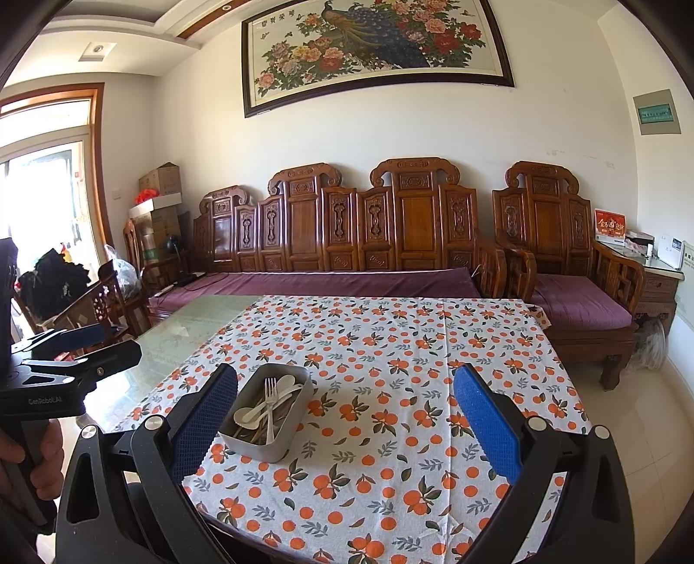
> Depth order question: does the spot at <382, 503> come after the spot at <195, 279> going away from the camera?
nope
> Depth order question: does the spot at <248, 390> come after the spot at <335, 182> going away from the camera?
nope
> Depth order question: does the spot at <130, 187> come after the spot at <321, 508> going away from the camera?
yep
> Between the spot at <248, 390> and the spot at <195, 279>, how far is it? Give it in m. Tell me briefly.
The distance is about 1.65 m.
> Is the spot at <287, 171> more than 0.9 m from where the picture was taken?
yep
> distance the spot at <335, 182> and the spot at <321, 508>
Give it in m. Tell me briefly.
Best guess: 1.59 m.
